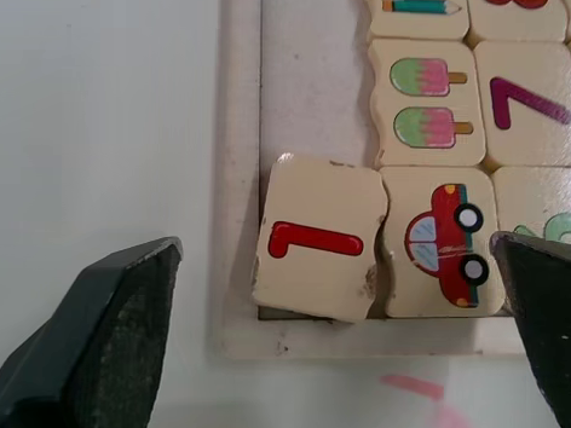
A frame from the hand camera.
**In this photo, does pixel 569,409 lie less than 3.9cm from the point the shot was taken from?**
No.

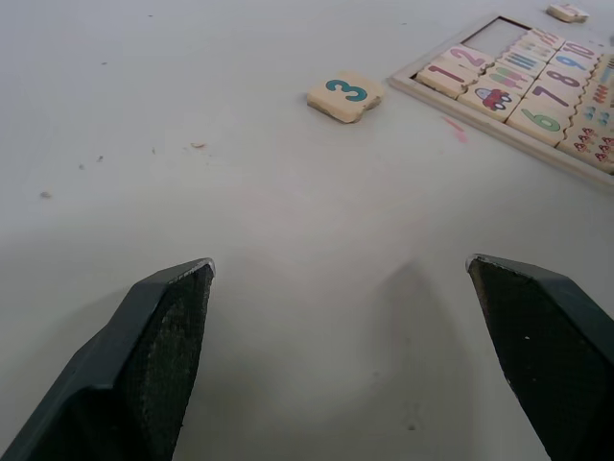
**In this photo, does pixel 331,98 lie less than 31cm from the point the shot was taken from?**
Yes.

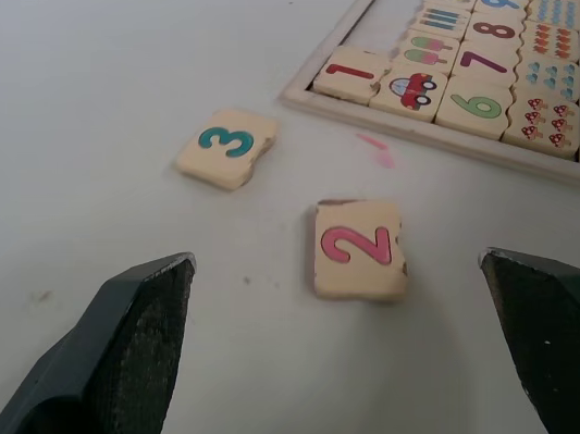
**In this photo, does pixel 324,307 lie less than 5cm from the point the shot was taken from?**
No.

